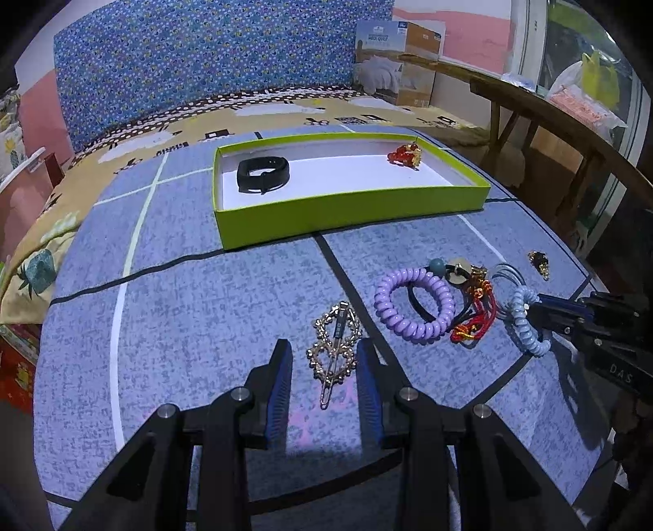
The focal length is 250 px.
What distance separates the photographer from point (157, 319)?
133 mm

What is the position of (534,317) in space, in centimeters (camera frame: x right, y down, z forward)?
(15.9, 2.7, 13.7)

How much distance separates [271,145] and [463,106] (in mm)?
1362

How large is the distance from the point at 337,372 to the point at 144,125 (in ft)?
4.167

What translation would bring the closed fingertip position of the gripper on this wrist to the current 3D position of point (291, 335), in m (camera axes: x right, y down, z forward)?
(-0.017, -0.005, 0.004)

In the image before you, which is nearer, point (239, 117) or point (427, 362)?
point (427, 362)

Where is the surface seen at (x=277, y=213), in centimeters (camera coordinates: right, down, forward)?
(-3.1, -4.7, 16.7)

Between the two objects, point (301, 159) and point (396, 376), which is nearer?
point (396, 376)

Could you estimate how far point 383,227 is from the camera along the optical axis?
0.200 meters

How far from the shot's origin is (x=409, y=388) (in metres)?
0.078

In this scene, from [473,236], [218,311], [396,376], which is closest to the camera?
[396,376]

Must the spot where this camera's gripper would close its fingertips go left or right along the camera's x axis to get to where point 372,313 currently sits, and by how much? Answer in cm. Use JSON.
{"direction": "right", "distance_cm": 2.9}

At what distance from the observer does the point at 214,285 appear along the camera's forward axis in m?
0.153

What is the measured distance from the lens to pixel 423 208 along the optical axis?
0.210m

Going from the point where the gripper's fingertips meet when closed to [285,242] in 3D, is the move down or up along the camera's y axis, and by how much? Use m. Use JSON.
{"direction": "up", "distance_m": 0.064}

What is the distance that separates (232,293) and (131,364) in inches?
3.17

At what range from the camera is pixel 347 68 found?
111.5 cm

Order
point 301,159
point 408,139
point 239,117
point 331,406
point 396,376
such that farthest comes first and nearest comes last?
point 239,117
point 408,139
point 301,159
point 331,406
point 396,376

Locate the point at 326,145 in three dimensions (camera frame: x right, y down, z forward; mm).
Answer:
(4, -171, 283)

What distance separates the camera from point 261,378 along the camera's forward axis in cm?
8.8

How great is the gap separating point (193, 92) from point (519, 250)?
4.723 feet

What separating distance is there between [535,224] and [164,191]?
1.565 feet

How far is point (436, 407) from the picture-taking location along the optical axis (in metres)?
0.068

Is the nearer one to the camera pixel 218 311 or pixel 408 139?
pixel 218 311

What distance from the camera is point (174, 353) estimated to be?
12.0 centimetres

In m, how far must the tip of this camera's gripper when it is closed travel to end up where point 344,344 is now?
0.012

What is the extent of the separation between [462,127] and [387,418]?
1.194 metres
